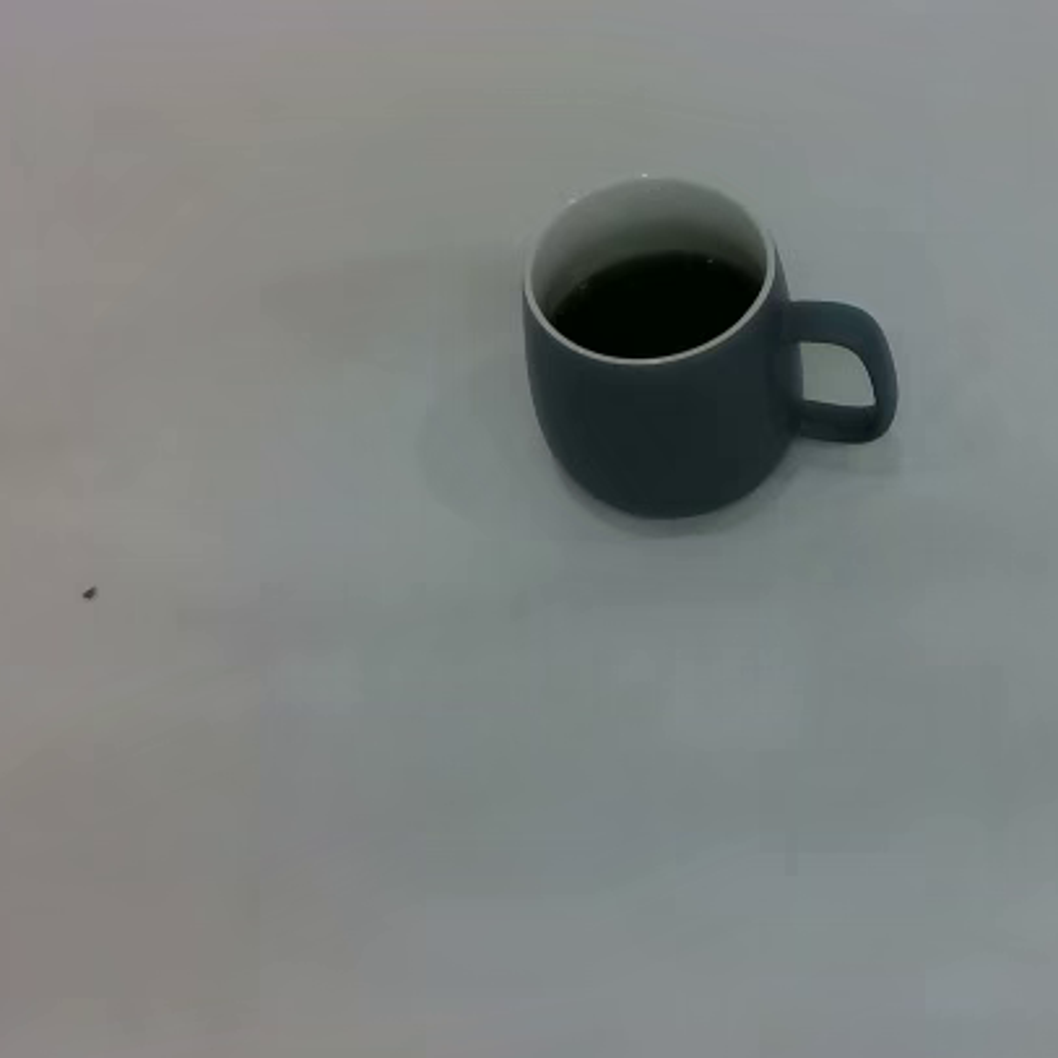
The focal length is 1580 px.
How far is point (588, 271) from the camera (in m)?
0.562
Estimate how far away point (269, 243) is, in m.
0.627
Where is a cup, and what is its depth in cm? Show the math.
Location: (664, 435)
Endpoints: (625, 184), (757, 484)
Size in the image = √((757 - 625)² + (484 - 184)²) = 328 px
Actual size ≈ 11.3 cm
Distance from the camera = focal length × actual size / size in the image = 1580 × 11.3 / 328 = 54.4 cm
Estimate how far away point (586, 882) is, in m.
0.498
